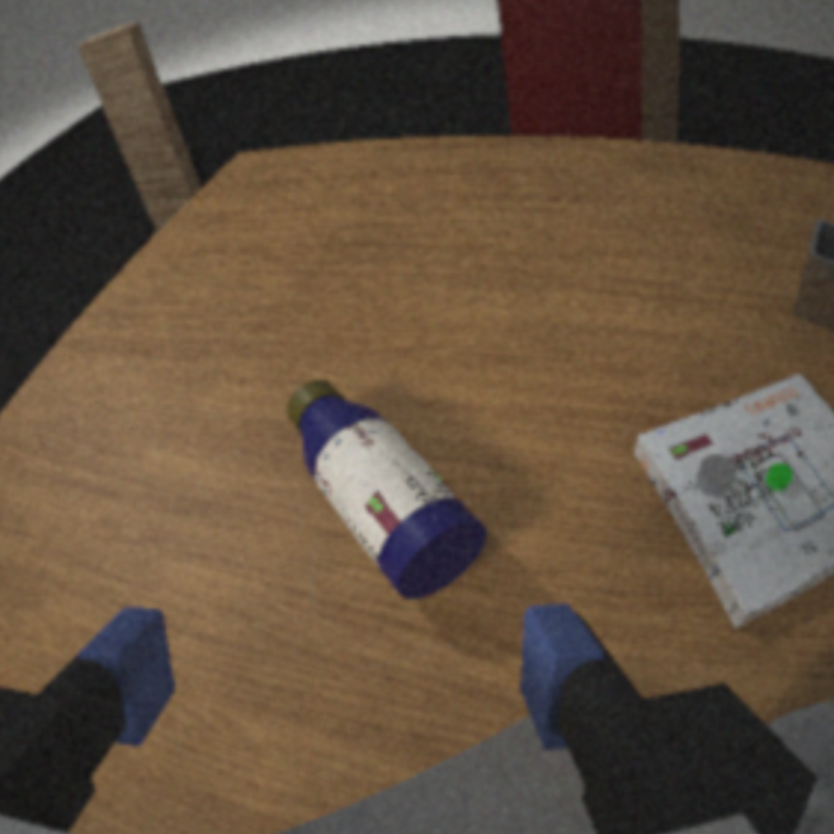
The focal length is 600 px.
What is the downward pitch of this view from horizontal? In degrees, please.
47

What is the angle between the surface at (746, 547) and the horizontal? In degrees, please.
0

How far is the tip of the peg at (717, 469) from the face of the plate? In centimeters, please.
1

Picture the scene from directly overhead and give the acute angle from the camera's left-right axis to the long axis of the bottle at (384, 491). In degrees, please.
55

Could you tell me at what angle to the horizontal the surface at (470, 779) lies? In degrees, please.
40

